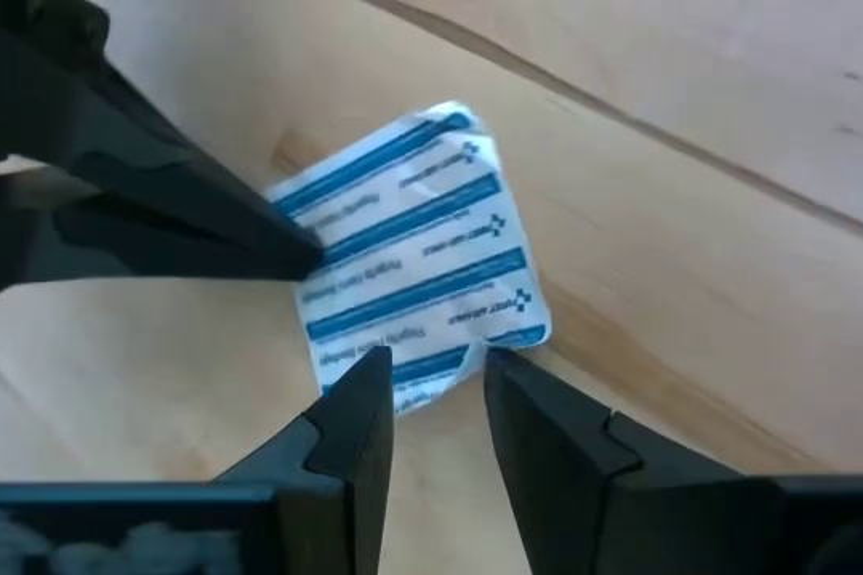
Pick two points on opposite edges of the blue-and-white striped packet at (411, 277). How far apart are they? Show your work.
Real size ≈ 5.9 cm
Endpoints: (363, 138), (450, 388)
Size in pixels = sqrt((450 - 363)^2 + (388 - 138)^2) = 265 px
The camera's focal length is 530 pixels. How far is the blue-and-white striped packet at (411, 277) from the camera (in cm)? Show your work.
Distance from the camera = focal length * real size / size in pixels = 530 * 5.9 / 265 = 11.8 cm
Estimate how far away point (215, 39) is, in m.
0.135
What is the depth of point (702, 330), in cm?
9.1
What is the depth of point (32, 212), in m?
0.098
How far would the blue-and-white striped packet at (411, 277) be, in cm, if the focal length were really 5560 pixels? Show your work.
Distance from the camera = focal length * real size / size in pixels = 5560 * 5.9 / 265 = 123.8 cm
